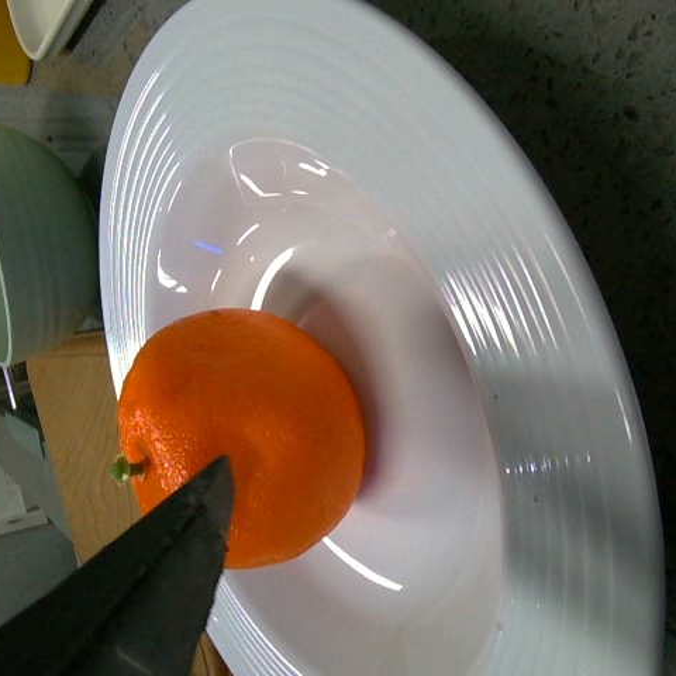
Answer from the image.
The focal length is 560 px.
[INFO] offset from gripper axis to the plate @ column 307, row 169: 0.028 m left / 0.038 m up
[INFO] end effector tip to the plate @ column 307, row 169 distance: 0.081 m
